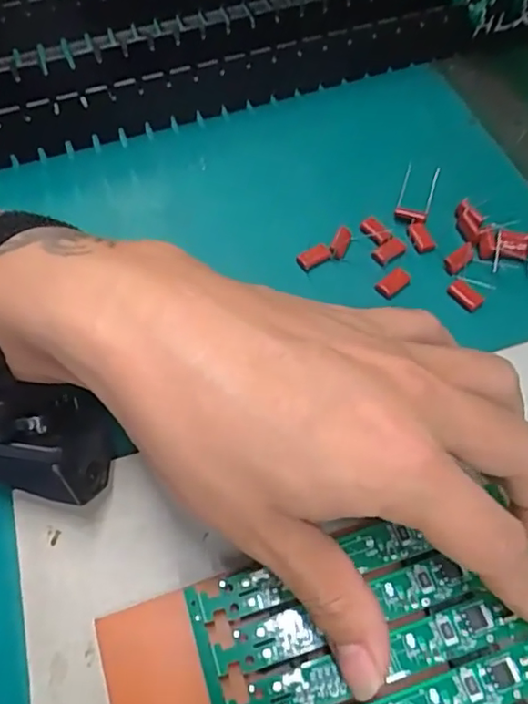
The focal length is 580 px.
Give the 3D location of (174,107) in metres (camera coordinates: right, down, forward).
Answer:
(-0.052, -0.140, 0.333)

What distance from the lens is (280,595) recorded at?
204 mm

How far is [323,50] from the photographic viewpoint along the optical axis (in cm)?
33.6

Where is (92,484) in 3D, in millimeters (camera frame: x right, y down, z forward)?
(-63, 48, 212)

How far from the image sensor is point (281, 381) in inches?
6.12

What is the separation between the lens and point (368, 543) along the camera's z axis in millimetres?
211

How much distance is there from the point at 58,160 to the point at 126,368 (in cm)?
22.4

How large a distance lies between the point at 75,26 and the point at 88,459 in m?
0.297

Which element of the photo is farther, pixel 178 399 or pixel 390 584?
pixel 390 584

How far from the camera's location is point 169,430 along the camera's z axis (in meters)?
0.155

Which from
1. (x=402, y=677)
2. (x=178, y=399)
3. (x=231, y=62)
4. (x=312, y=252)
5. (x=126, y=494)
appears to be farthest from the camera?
(x=231, y=62)

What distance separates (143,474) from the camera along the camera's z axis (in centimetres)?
23.5

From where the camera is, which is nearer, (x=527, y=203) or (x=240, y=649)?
(x=240, y=649)

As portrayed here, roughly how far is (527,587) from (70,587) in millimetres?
156

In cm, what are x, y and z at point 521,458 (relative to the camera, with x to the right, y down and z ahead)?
(8.2, 3.4, 18.8)

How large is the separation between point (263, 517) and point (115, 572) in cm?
8.6

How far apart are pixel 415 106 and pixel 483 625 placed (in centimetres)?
28.1

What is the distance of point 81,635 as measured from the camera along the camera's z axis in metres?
0.205

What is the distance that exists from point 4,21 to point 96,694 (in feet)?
1.198

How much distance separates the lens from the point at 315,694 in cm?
18.9

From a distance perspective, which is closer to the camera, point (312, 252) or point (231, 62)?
point (312, 252)

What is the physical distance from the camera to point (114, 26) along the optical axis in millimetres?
376

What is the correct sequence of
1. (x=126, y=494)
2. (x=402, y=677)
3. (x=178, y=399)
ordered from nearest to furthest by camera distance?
1. (x=178, y=399)
2. (x=402, y=677)
3. (x=126, y=494)
